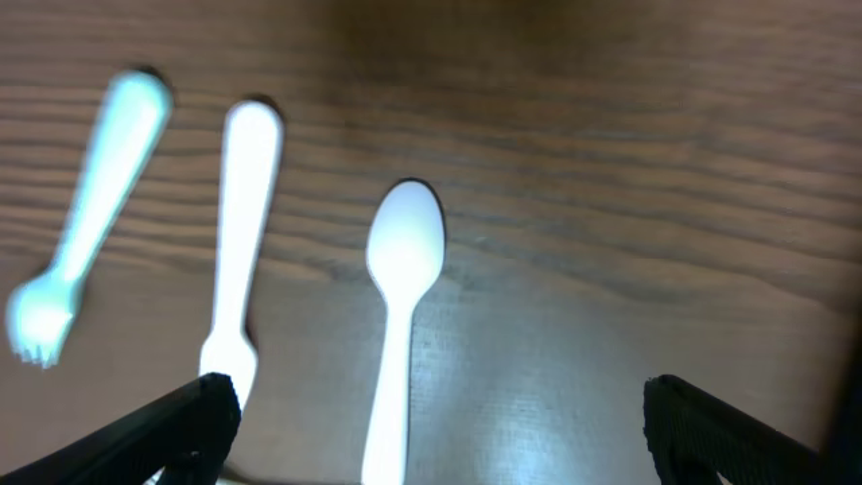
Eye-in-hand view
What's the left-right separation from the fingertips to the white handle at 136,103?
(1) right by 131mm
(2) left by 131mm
(2) left by 131mm
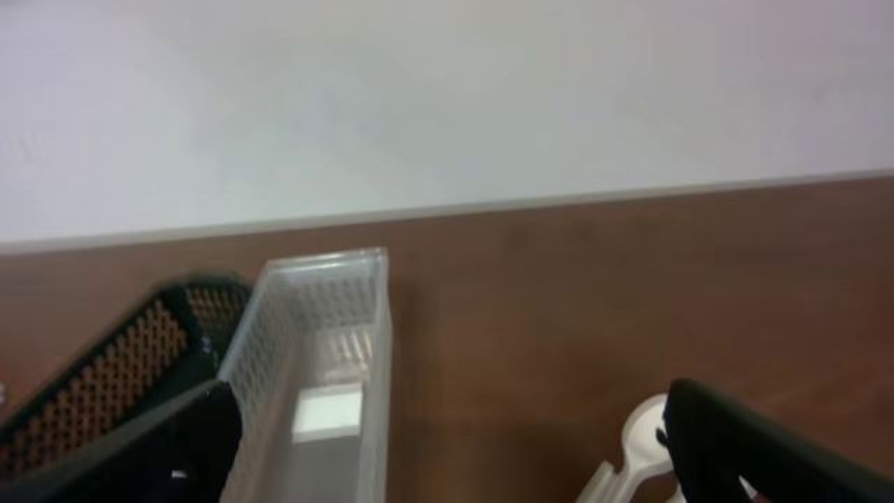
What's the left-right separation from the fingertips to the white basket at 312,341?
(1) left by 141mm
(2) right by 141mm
(1) left by 141mm
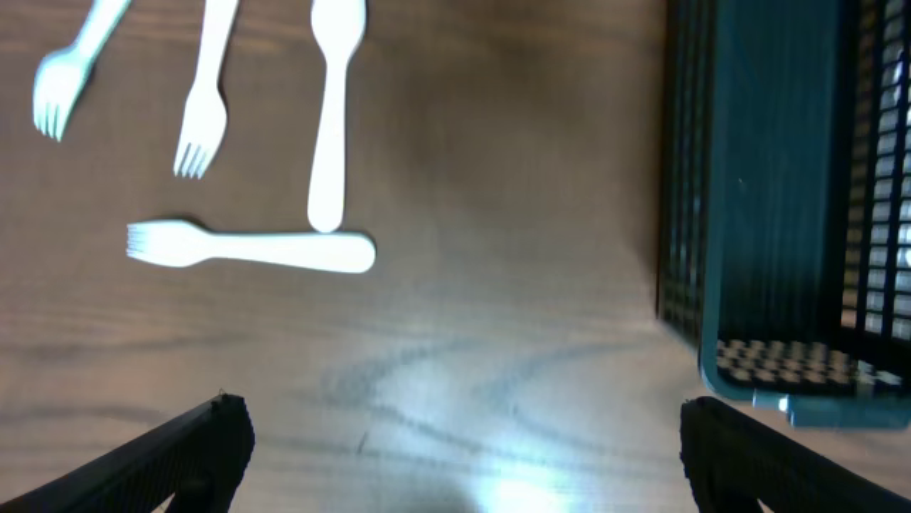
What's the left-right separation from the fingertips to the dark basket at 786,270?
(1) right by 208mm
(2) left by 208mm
(1) right by 208mm
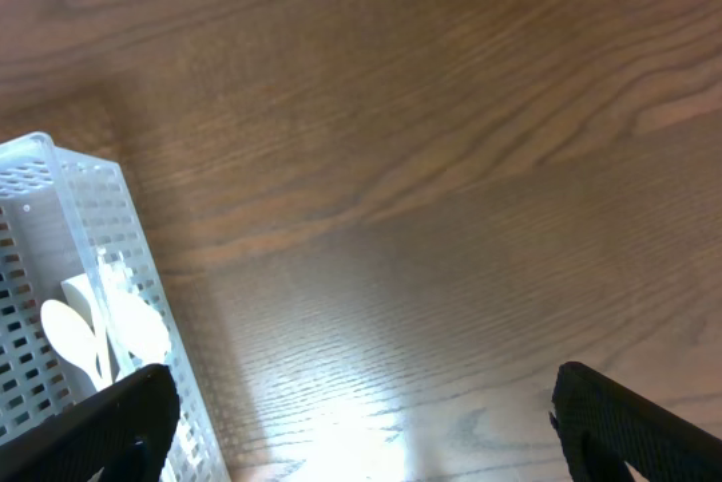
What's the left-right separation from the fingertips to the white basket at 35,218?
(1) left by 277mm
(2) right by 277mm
(1) left by 277mm
